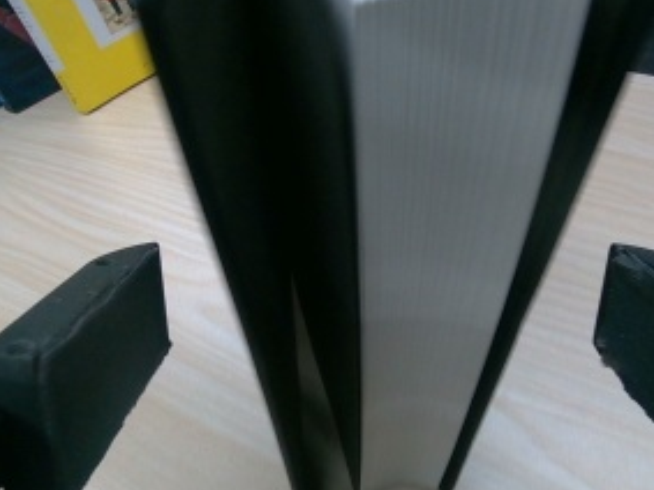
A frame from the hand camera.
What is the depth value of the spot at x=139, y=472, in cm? 22.4 cm, roughly.
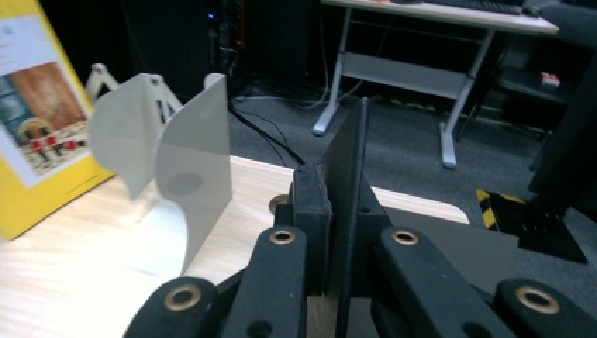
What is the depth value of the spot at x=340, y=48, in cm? 179.7 cm, roughly.
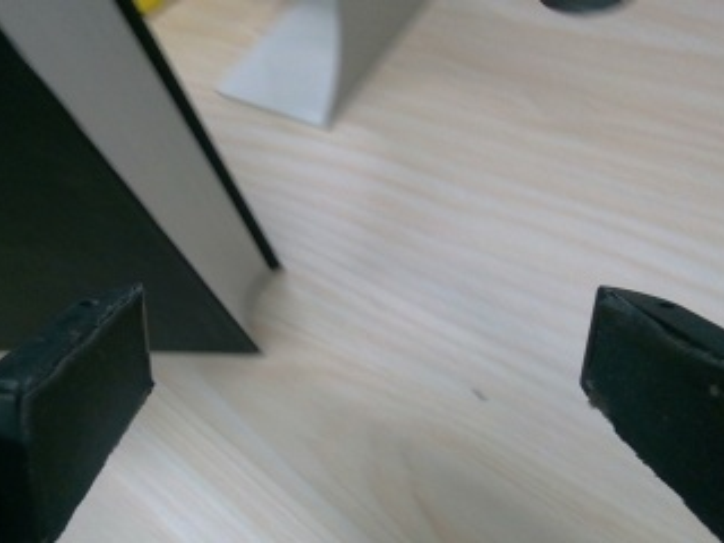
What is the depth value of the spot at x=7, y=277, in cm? 15.2 cm, roughly.
